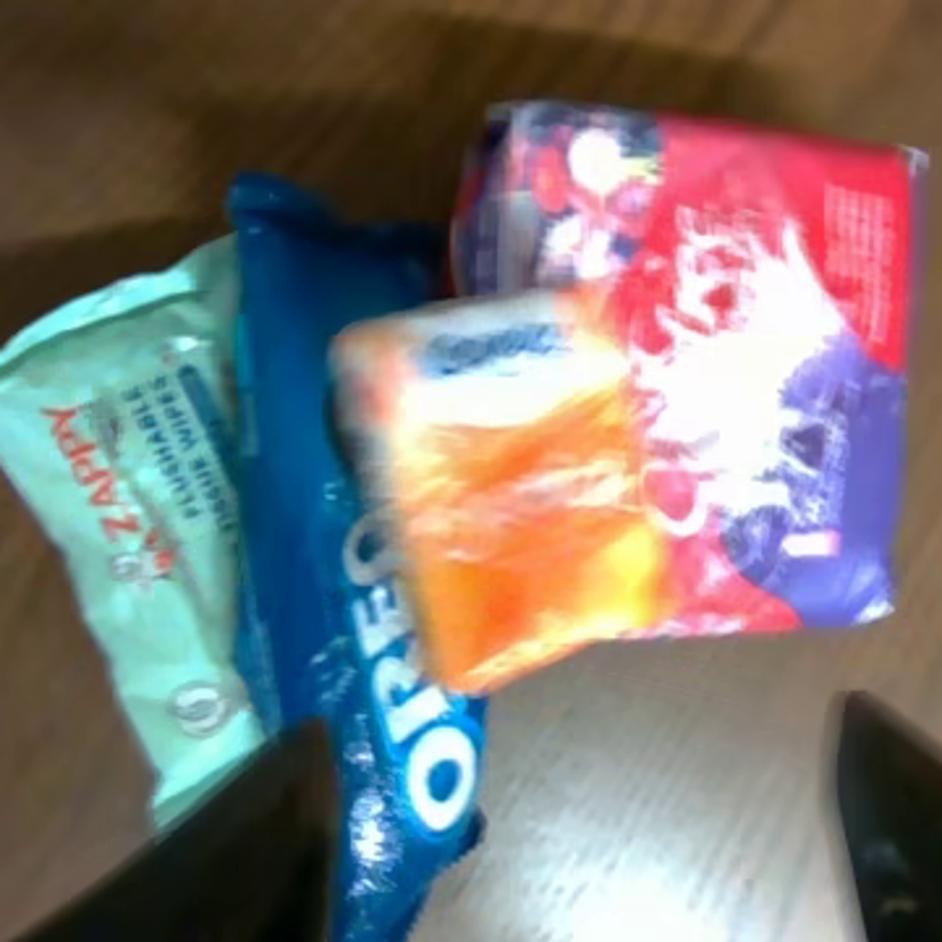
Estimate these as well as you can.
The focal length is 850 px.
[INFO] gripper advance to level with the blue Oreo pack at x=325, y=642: 9 cm
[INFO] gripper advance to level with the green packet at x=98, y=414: 10 cm
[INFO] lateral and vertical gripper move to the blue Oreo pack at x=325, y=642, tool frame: left 5 cm, down 4 cm
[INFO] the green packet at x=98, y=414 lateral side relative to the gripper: left
